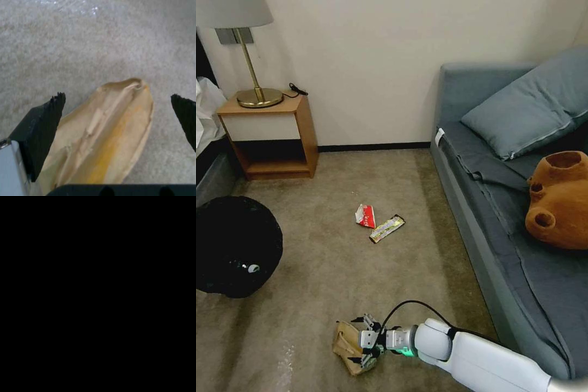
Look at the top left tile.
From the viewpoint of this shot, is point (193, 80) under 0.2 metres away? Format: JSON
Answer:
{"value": false}
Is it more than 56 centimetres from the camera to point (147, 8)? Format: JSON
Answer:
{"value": false}
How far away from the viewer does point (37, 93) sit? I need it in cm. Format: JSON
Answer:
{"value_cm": 21.2}
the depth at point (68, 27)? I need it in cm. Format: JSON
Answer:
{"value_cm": 27.1}
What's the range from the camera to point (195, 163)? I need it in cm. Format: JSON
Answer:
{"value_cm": 22.6}
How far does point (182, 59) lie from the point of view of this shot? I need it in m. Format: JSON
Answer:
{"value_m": 0.316}
